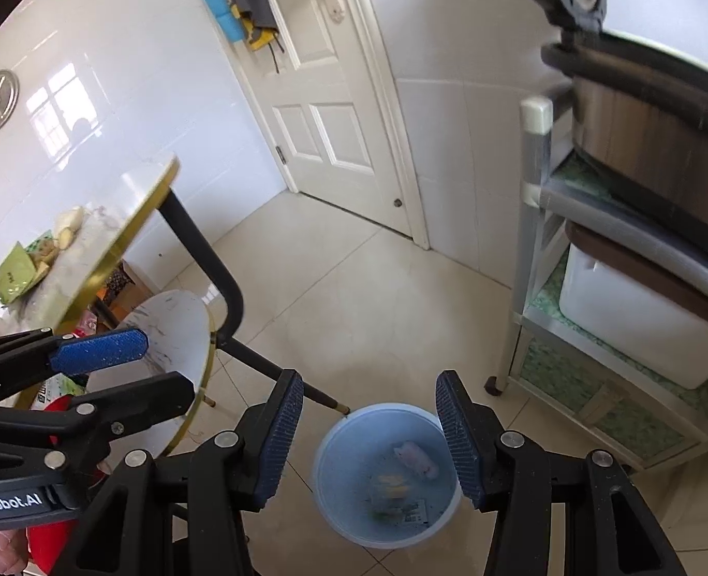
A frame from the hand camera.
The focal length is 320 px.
- How much distance separates the camera from point <518, 136>?
- Maybe 21.0 inches.
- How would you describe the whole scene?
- It is an indoor room with a glossy tiled floor, pale walls and a closed white door. A marble-patterned table with black legs stands on the left, and a rack holding a large pot and a white container is on the right. A light blue bin with some litter inside sits on the floor between them, below black gripper jaws.
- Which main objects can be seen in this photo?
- Bin, door, table, shelf rack, pot, gripper jaws
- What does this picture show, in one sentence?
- Black gripper jaws are held above a light blue bin on a tiled floor, with a table on one side and a shelf rack on the other.
- quick check: point <538, 184> or the pinkish wad @ <416, 459> closer to cam?
- Point <538, 184> sits closer.
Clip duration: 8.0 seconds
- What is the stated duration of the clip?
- 8.0 seconds
